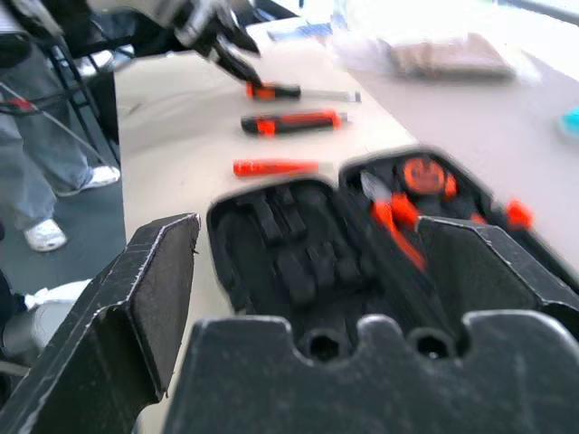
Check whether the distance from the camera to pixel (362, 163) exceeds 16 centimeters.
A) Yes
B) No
A)
